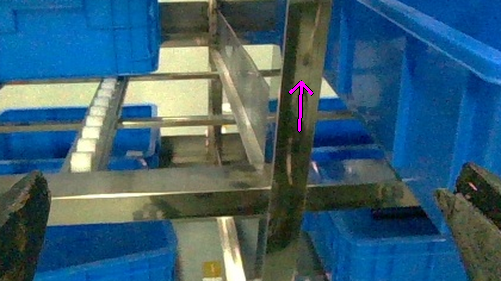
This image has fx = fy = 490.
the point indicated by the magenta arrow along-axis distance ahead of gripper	12 inches
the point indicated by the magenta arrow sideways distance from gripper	right by 3 inches
